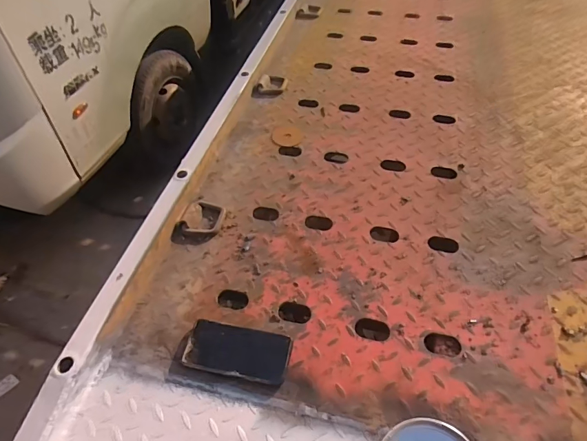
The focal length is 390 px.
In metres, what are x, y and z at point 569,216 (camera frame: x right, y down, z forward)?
(0.544, -0.007, 0.766)

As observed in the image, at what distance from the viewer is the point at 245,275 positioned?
70.0cm

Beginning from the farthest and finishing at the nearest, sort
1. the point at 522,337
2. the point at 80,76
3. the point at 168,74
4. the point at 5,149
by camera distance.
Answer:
the point at 168,74 → the point at 80,76 → the point at 5,149 → the point at 522,337

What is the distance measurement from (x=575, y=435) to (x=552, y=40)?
123.0 cm

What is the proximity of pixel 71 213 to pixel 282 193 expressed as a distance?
4.969ft

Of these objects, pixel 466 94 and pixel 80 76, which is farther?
pixel 80 76

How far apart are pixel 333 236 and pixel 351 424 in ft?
1.076

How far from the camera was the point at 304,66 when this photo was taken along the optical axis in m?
1.173

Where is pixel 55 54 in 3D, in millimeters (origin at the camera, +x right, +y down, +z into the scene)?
(-831, -581, 1358)

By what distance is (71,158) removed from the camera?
1.544 m

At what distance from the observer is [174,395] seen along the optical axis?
571mm

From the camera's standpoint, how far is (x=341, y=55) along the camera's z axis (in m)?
1.225

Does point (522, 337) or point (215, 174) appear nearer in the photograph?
point (522, 337)

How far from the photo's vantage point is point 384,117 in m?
0.996

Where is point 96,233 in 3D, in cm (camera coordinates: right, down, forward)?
(-104.3, 7.1, 206.2)

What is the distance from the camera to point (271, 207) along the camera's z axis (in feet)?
2.647

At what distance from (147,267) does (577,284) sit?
0.747 meters

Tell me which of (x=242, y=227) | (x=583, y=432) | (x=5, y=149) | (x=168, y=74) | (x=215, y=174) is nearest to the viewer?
(x=583, y=432)

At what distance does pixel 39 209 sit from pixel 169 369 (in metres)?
1.276

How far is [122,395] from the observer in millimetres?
574

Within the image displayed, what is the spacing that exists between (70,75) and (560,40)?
169.5cm

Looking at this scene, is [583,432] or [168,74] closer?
[583,432]

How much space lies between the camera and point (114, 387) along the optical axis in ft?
1.933
